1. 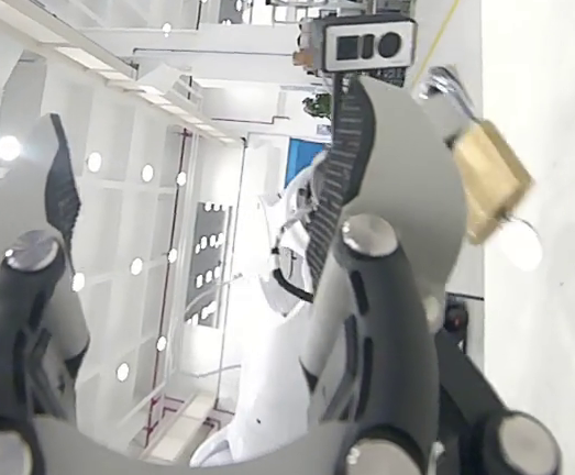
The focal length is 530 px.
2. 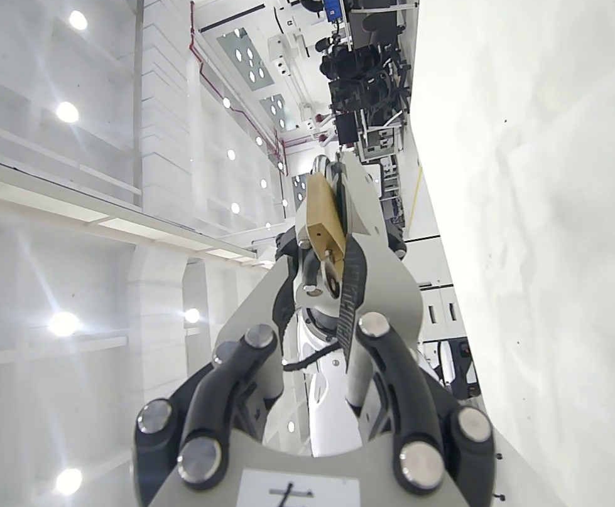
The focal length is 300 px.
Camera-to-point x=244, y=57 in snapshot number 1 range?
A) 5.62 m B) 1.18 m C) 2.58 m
A)
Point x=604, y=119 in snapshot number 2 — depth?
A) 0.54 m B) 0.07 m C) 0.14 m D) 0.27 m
C)
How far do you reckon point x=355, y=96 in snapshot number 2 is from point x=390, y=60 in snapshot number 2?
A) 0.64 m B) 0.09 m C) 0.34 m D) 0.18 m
A)
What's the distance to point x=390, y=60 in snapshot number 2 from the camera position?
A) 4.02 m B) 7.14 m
A)
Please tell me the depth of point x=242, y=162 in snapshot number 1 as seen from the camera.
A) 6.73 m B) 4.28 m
A)
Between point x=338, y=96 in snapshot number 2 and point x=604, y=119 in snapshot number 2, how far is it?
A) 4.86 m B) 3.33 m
A)
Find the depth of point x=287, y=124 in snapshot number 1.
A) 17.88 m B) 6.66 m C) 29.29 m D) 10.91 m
B)
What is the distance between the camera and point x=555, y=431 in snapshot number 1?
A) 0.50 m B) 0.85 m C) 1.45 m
A)
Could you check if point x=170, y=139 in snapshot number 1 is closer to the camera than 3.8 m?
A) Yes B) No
B)
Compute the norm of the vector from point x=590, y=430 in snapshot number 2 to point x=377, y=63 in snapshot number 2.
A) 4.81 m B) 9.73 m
A)
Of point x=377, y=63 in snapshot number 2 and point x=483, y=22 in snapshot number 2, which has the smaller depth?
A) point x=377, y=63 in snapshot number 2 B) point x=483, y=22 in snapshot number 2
B)
